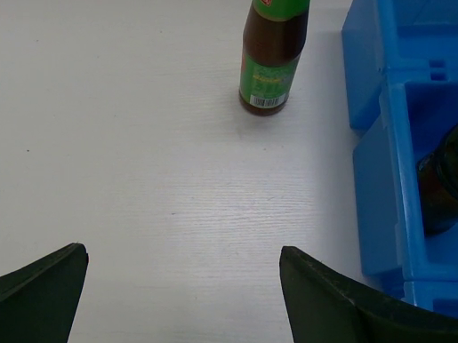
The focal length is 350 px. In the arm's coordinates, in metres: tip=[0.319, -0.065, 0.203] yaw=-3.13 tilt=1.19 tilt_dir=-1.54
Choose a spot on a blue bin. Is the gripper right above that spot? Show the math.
Blue bin: at (414, 50)
Where the gripper would land: (198, 291)
Gap right in the picture ≈ 0.239 m
Gap up in the picture ≈ 0.256 m
Picture right, in the arm's axes = (cos(yaw), sin(yaw)) = (cos(-3.13), sin(-3.13)) = (-1.000, -0.012)
Picture up, in the arm's axes = (-sin(yaw), cos(yaw)) = (0.012, -1.000)
Move = gap right × picture right + gap up × picture up = 0.239 × (-1.000, -0.012) + 0.256 × (0.012, -1.000) = (-0.236, -0.259) m
Target = tip + move = (0.319, -0.065) + (-0.236, -0.259) = (0.083, -0.324) m
Distance to move = √((-0.236)² + (-0.259)²) = 0.350 m
Lined up (within 0.02 m)? 0.350 ≥ 0.02, so no
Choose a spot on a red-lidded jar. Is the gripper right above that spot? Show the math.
Red-lidded jar: at (452, 172)
Where the gripper would land: (198, 291)
Gap right in the picture ≈ 0.171 m
Gap up in the picture ≈ 0.064 m
Picture right, in the arm's axes = (cos(yaw), sin(yaw)) = (cos(-3.13), sin(-3.13)) = (-1.000, -0.012)
Picture up, in the arm's axes = (-sin(yaw), cos(yaw)) = (0.012, -1.000)
Move = gap right × picture right + gap up × picture up = 0.171 × (-1.000, -0.012) + 0.064 × (0.012, -1.000) = (-0.170, -0.066) m
Target = tip + move = (0.319, -0.065) + (-0.170, -0.066) = (0.149, -0.131) m
Distance to move = √((-0.170)² + (-0.066)²) = 0.182 m
Lined up (within 0.02 m)? 0.182 ≥ 0.02, so no
